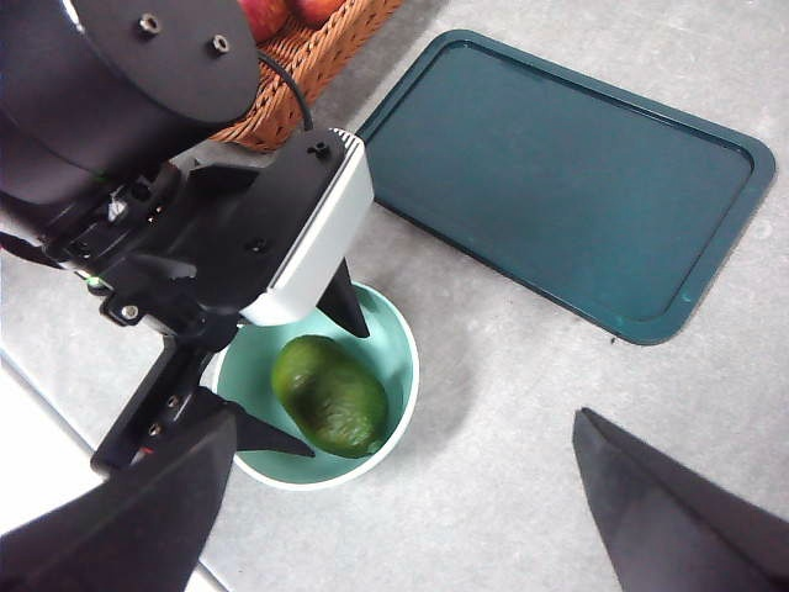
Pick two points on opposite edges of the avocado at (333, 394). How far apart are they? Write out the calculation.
True span ≈ 5.1 cm
Edge pixels: (294, 424), (367, 369)
Apparent span = √((367 - 294)² + (424 - 369)²) = 91 px
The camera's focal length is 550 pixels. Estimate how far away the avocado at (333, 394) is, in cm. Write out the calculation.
Distance = focal length · true span / apparent span = 550 · 5.1 / 91 = 30.8 cm
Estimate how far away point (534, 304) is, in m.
0.360
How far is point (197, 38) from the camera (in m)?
0.150
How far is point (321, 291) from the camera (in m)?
0.189
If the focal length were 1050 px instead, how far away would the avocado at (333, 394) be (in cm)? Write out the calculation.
Distance = focal length · true span / apparent span = 1050 · 5.1 / 91 = 58.8 cm
